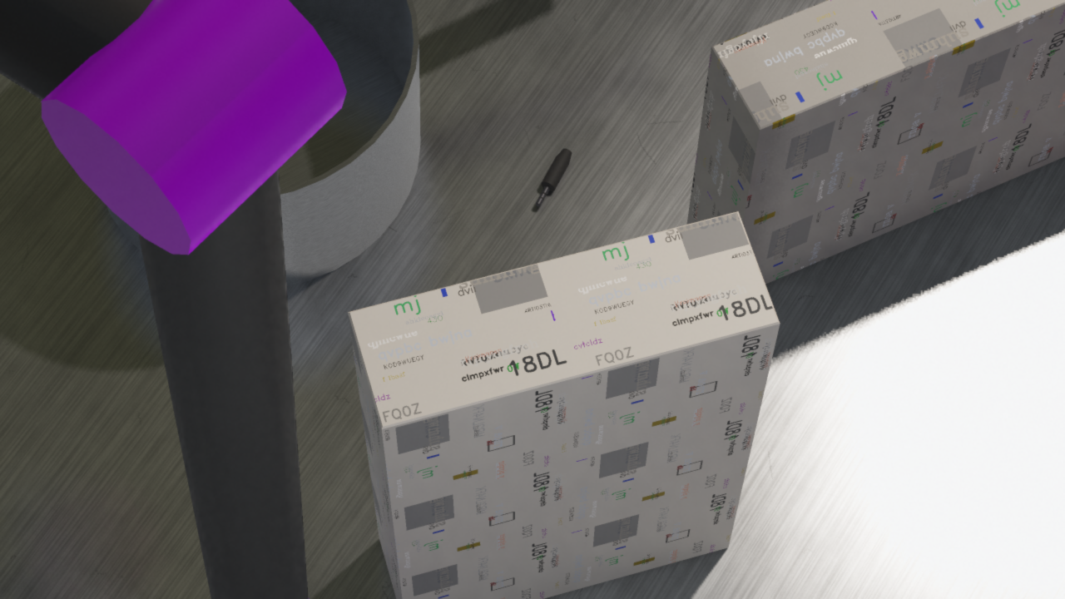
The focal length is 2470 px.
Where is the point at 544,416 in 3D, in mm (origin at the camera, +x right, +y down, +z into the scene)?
(5, 53, 1118)

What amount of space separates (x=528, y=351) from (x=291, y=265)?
13.60 inches

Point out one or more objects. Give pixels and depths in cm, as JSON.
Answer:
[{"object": "box", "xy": [566, 414], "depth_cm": 112.3}]

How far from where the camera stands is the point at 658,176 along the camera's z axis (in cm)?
146.4

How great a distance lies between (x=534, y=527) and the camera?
124.4 cm

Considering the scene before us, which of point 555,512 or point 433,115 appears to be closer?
point 555,512

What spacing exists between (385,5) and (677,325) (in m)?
0.411

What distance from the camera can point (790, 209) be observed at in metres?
1.354

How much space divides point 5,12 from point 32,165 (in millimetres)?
806

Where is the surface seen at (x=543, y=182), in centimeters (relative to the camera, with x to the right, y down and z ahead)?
(0.7, -6.9, 145.4)

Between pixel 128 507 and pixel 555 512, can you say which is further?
pixel 128 507

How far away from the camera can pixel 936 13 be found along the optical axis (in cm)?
128.0

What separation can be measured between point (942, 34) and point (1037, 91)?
0.385 feet

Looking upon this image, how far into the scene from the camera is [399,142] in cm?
138.3

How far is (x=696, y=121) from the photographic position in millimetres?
1481

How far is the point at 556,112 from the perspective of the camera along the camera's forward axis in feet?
4.864

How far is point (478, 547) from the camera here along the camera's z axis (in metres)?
1.246
